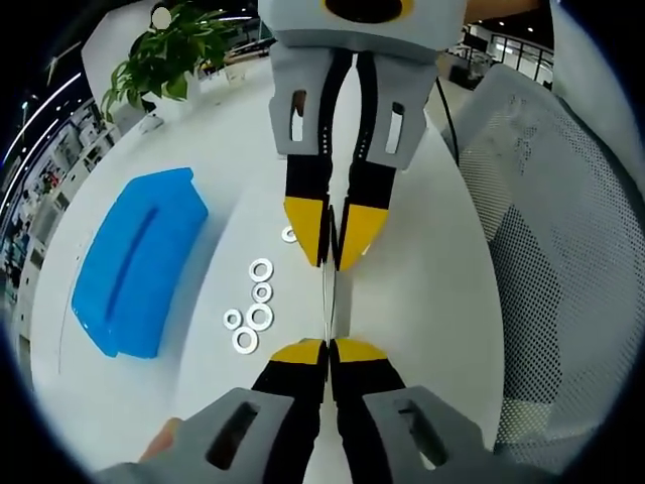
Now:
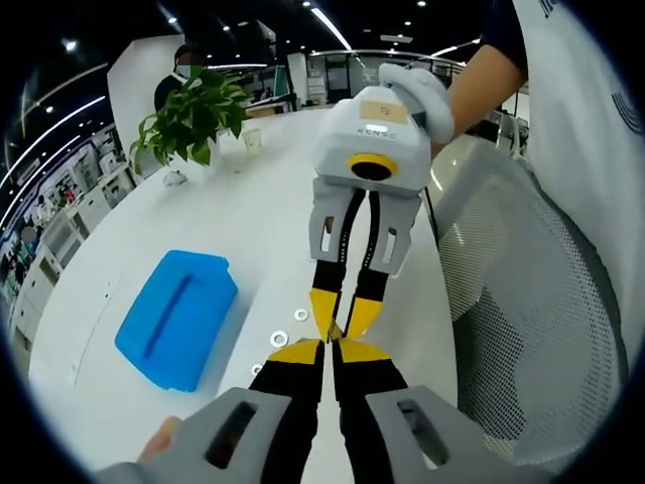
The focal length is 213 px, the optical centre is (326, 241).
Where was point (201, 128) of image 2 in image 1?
[177, 62]
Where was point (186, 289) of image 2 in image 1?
[151, 225]
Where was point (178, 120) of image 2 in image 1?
[152, 55]
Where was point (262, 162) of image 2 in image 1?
[245, 92]
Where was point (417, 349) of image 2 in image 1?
[450, 280]
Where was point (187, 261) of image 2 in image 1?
[150, 185]
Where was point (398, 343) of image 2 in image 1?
[425, 271]
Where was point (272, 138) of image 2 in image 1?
[256, 74]
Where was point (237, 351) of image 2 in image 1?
[205, 292]
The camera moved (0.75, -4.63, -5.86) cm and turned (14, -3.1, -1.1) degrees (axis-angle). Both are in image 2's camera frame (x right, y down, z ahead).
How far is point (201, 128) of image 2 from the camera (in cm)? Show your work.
Same point in image 1: (177, 62)
Lens distortion: too large to triangulate
Estimated depth ≈ 40.8 cm
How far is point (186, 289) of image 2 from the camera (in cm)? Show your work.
Same point in image 1: (151, 225)
Lens distortion: too large to triangulate
Estimated depth ≈ 25.6 cm
